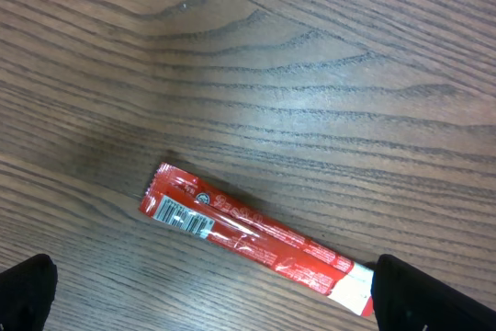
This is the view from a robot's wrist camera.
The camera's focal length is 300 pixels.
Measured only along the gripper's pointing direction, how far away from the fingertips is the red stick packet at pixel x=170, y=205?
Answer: 7.1 cm
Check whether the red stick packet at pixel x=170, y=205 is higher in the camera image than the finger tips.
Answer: yes
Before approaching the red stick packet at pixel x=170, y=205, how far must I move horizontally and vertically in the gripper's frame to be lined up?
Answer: 2.1 cm to the left, 2.2 cm down
